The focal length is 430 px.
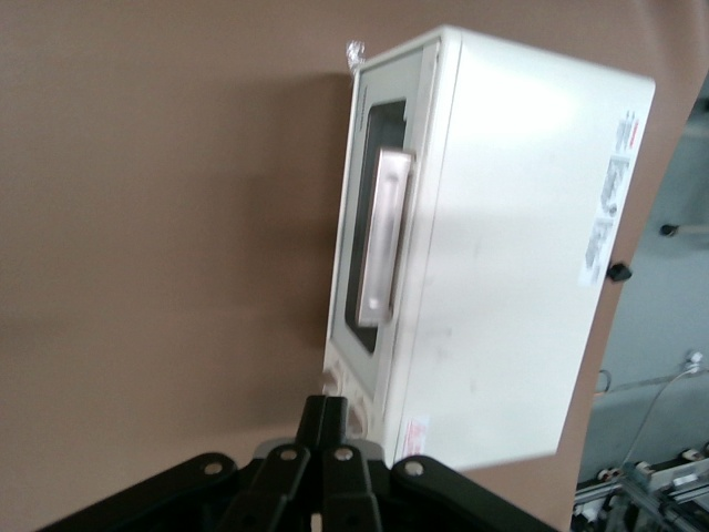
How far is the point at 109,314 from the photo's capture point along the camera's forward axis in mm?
436

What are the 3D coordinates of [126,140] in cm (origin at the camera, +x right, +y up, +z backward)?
(-22.0, 12.0, -40.1)

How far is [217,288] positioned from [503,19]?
18.24 inches

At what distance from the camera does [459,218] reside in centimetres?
31.3

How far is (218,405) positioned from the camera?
507 mm

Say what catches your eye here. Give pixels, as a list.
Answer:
- door (366,183)

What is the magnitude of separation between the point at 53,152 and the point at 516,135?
0.398 metres

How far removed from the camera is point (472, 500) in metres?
0.089

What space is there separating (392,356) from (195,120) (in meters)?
0.297

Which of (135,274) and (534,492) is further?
(534,492)

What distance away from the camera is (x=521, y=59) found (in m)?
0.296

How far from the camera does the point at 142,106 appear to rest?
15.70 inches

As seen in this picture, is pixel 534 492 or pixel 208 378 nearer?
pixel 208 378

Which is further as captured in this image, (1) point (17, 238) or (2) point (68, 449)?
(2) point (68, 449)

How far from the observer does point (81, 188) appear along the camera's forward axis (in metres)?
0.398

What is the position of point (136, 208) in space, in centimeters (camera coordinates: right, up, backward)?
(-22.0, 5.7, -42.0)

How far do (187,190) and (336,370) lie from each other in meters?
0.244

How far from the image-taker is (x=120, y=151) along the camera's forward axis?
1.317ft
